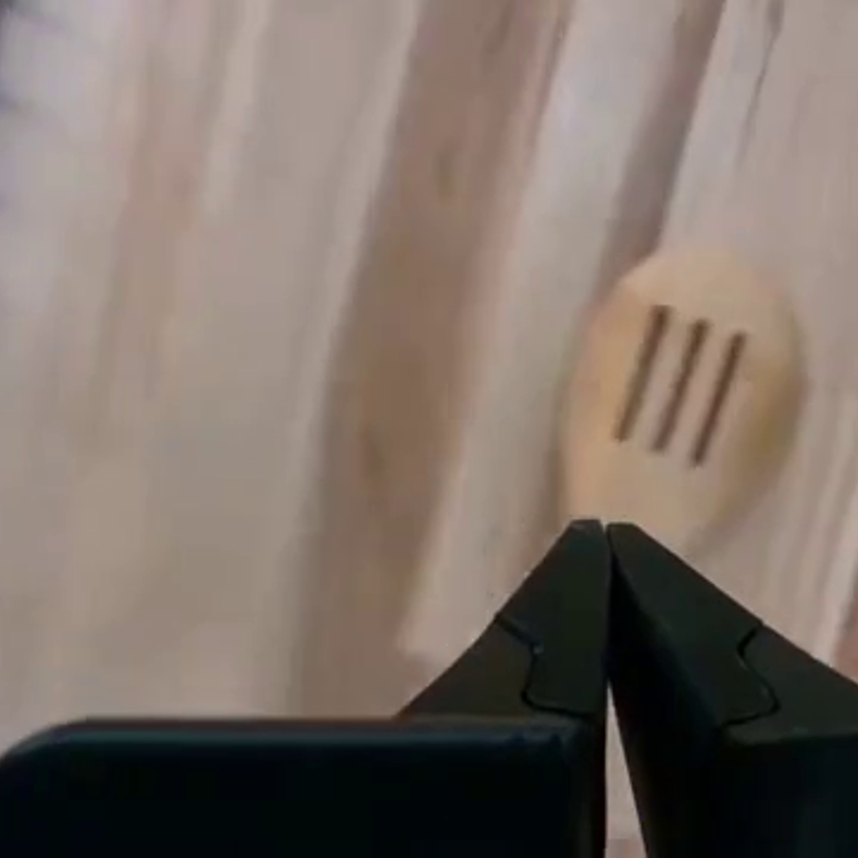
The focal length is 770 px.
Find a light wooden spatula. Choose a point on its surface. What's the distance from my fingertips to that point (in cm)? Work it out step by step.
Where the fingertips would meet: at (600, 570), depth ~ 11.0 cm
Light wooden spatula: at (685, 394), depth ~ 23.1 cm
Ahead = object depth - fingertip depth = 23.1 - 11.0 = 12.1 cm
Right of the fingertips ~ 3.6 cm
Down from the fingertips ~ -3.1 cm
Straight-line distance = sqrt(ahead**2 + right**2 + down**2) = sqrt(12.1**2 + 3.6**2 + (-3.1)**2) = 13.0 cm
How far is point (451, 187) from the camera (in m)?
0.232
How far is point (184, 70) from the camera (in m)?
0.228
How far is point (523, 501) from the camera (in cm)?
23.6
